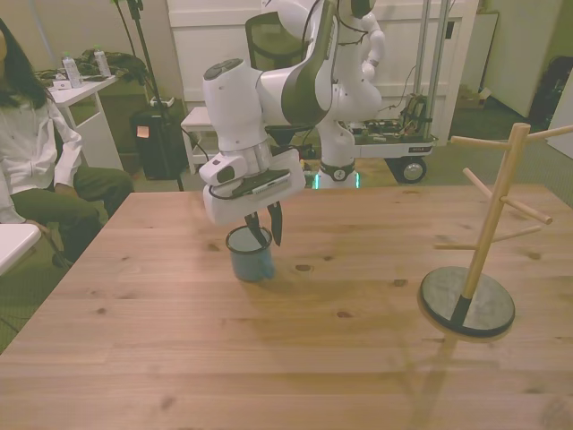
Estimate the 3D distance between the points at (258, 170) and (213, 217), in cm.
11.3
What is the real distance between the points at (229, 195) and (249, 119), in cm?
13.8
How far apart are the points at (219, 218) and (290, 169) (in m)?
0.164
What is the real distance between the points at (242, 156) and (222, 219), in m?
0.120
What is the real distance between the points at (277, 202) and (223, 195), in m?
0.115
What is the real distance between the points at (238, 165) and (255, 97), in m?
0.114
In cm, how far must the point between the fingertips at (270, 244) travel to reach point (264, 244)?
2.5
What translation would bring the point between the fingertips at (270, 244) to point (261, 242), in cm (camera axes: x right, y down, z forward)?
-1.6, -0.6, -2.7
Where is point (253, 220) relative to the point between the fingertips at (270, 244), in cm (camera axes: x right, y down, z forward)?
-3.0, -4.9, -5.1
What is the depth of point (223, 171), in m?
0.583
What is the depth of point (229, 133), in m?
0.574
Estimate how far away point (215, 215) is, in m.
0.612
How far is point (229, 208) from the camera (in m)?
0.625
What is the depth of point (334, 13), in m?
0.644
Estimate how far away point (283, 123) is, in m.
0.626
